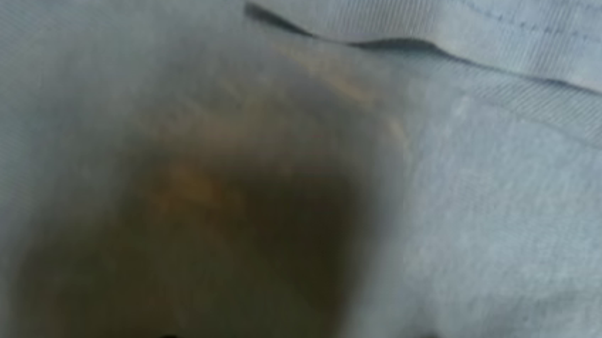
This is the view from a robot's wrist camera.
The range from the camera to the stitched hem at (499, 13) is 9.5 centimetres.
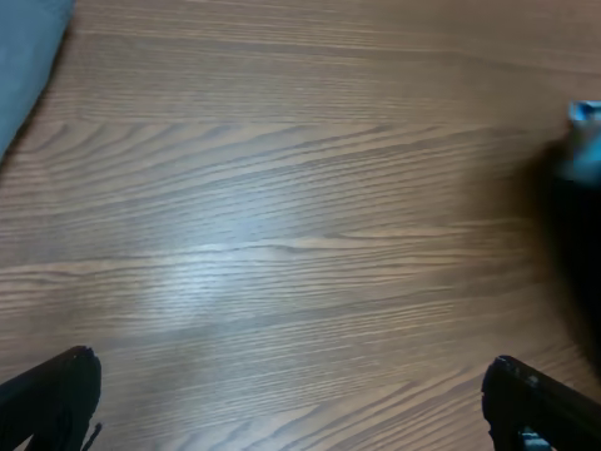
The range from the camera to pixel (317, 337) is 40.3 centimetres.
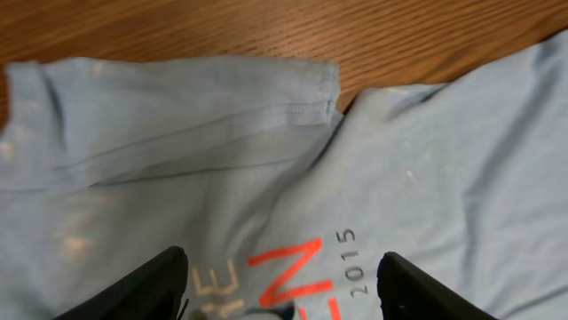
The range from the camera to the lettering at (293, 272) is 21.4 centimetres.
